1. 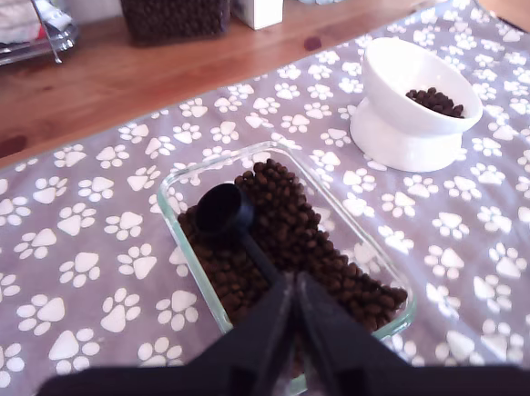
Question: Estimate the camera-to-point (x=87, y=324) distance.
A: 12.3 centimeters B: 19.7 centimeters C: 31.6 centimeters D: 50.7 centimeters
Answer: C

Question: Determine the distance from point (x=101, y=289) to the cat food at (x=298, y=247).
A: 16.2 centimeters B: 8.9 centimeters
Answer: A

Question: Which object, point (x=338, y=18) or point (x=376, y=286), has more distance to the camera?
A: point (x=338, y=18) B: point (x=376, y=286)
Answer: A

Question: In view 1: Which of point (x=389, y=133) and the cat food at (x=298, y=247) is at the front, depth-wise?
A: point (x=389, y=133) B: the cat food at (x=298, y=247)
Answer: B

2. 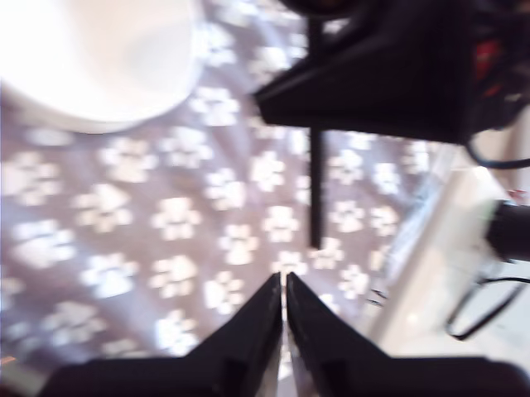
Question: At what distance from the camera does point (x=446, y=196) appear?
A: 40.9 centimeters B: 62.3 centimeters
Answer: A

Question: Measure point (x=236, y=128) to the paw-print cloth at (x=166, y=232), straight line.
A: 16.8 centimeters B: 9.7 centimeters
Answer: B

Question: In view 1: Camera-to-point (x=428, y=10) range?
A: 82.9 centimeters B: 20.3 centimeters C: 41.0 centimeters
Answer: A

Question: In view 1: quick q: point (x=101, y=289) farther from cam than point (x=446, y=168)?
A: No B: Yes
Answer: A

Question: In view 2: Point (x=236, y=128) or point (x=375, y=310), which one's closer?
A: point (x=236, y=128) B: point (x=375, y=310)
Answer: A

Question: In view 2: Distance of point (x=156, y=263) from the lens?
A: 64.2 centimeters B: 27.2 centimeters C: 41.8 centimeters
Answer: B

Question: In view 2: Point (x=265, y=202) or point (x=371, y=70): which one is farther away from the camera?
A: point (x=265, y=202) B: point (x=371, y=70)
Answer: A

